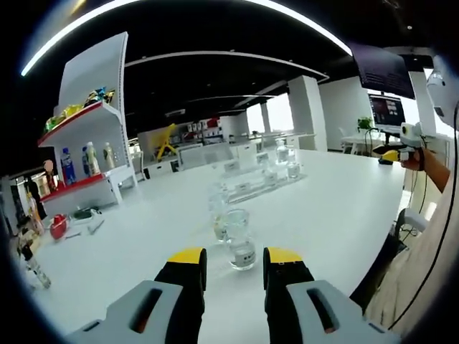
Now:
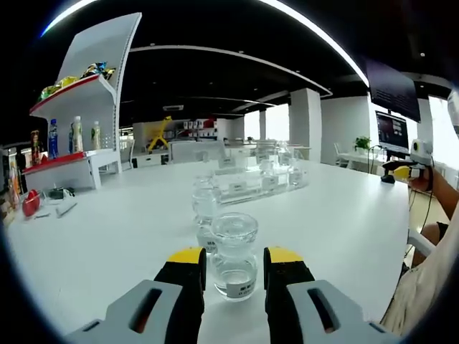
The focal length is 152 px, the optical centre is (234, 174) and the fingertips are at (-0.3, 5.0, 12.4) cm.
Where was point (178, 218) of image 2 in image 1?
[197, 218]
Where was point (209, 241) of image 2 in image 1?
[223, 231]
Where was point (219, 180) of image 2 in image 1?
[226, 183]
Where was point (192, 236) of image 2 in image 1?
[209, 230]
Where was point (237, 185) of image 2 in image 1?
[241, 185]
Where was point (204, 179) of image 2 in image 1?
[214, 185]
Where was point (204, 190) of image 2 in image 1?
[215, 196]
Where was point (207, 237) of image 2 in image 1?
[221, 229]
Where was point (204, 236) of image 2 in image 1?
[219, 228]
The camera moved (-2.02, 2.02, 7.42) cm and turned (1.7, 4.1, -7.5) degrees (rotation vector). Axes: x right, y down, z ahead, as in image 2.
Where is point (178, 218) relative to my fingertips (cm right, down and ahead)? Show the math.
Match in image 1: (197, 218)
Lens distortion: small
Corrected for the turn = (197, 218) rotated by (-1.7, -4.1, 7.5) degrees = (179, 218)
Disparity in x = 179 - 178 = 1 px, too small to triangulate
Depth by eye ≈ 29.9 cm
Right of the camera ≈ -12.0 cm
Down from the camera ≈ 9.3 cm
From the fingertips = (right, down, depth) - fingertips = (-12.0, 9.3, 29.9) - (-0.3, 5.0, 12.4) = (-11.7, 4.3, 17.5) cm
Between the fingers? no
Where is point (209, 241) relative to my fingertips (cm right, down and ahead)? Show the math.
Match in image 1: (223, 231)
Lens distortion: small
Corrected for the turn = (223, 231) rotated by (-1.7, -4.1, 7.5) degrees = (204, 234)
Disparity in y = 234 - 241 = -7 px, too small to triangulate
Depth by eye ≈ 18.1 cm
Right of the camera ≈ -3.2 cm
Down from the camera ≈ 8.6 cm
From the fingertips = (right, down, depth) - fingertips = (-3.2, 8.6, 18.1) - (-0.3, 5.0, 12.4) = (-2.9, 3.6, 5.7) cm
Between the fingers? no
